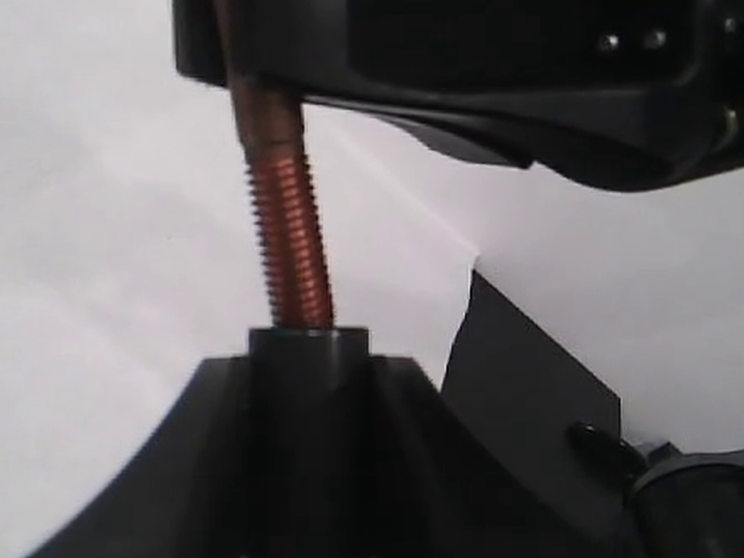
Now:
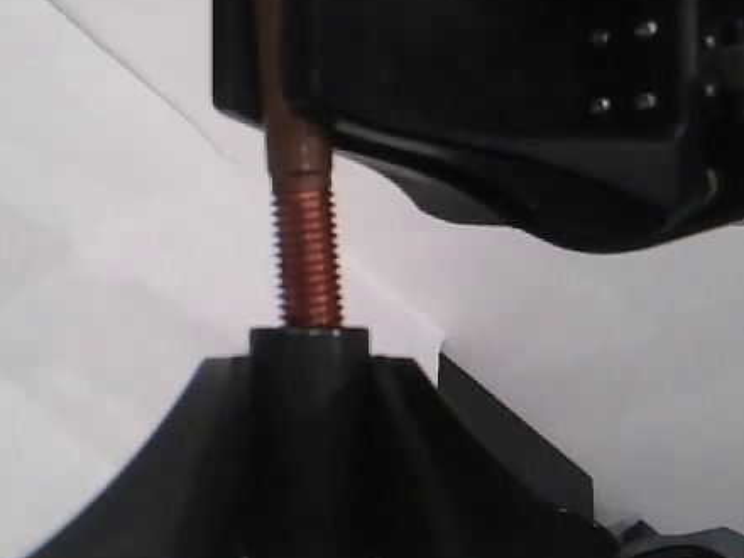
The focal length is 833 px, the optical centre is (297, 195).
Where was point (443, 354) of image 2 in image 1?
[476, 271]
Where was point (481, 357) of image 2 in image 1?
[513, 275]
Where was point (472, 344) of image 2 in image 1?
[505, 262]
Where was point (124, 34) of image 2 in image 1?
out of view
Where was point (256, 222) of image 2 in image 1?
hidden
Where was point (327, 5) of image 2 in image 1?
moved
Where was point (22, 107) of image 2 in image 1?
[54, 1]
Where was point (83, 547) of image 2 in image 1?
on the gripper
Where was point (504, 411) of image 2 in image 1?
[534, 329]
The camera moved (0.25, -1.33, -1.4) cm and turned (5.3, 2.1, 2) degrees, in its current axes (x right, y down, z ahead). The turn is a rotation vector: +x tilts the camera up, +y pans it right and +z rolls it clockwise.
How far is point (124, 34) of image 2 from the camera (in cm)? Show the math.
Match in image 1: out of view, so can't triangulate
Estimated depth ≈ 79.7 cm
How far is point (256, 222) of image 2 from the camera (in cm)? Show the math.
Match in image 1: hidden, so can't triangulate
Estimated depth ≈ 75.5 cm
